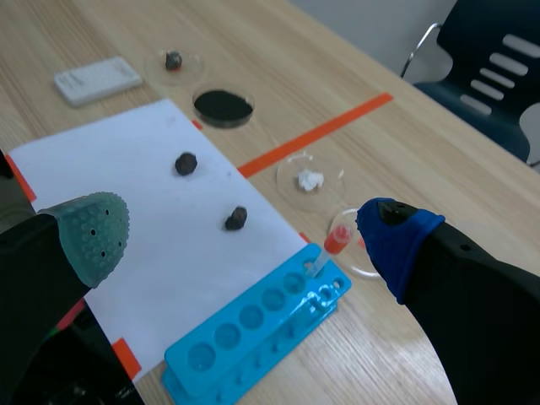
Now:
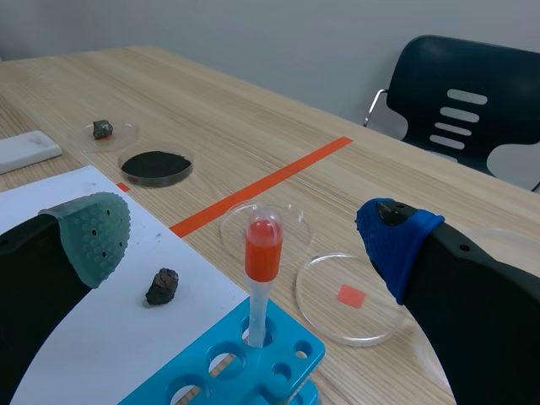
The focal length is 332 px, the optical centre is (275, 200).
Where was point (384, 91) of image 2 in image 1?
[437, 26]
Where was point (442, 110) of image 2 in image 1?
[492, 56]
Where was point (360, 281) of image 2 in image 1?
hidden
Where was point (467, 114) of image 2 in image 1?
[517, 64]
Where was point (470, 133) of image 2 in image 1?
[513, 85]
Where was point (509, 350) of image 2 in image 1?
on the gripper
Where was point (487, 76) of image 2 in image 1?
out of view
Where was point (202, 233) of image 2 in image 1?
[262, 176]
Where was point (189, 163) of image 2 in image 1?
[250, 108]
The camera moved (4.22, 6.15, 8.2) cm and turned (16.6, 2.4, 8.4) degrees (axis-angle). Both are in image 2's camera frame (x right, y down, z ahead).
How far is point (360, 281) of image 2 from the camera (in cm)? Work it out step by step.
In image 1: hidden, so can't triangulate
Depth by eye ≈ 29.2 cm
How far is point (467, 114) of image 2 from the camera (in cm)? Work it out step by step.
In image 1: (517, 64)
Lens distortion: small
With the camera's turn undone = (517, 64) rotated by (-16.6, -2.4, -8.4) degrees = (465, 140)
Parallax in y = 140 - 114 = 26 px
Pixels from centre = 140 - 200 = -60 px
Depth = (focal length * move down - pixels from centre * move ahead) / parallax = (332 * 6.15 - (-60) * 8.2) / 26 = (2041.8 - (-492)) / 26 = 2533.8 / 26 = 97.5 cm
